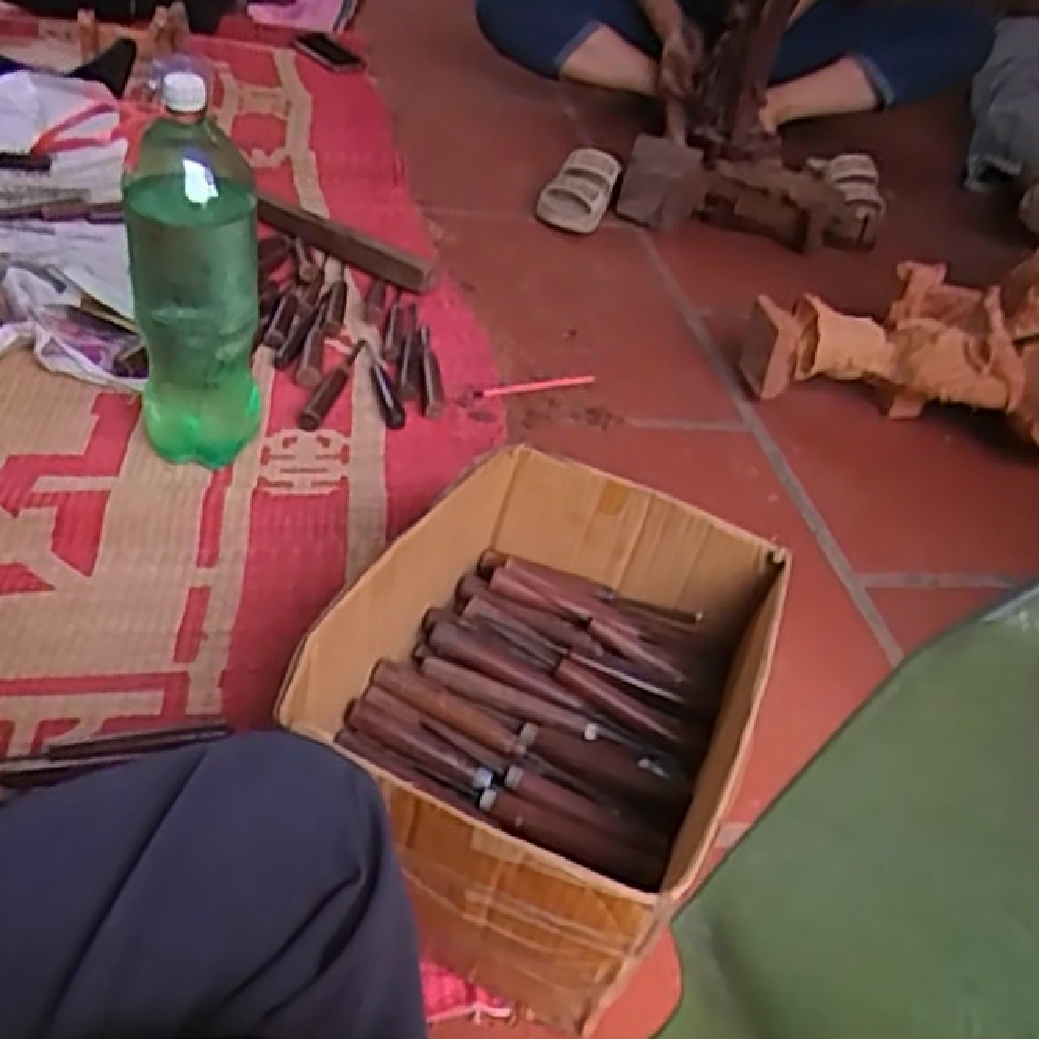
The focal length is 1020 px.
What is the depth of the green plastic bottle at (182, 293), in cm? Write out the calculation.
Endpoints: (182, 69), (202, 466)
Real size ≈ 33.2 cm
Apparent size = √((202 - 182)² + (466 - 69)²) = 398 px
Distance from the camera = focal length · real size / apparent size = 1020 · 33.2 / 398 = 85.1 cm
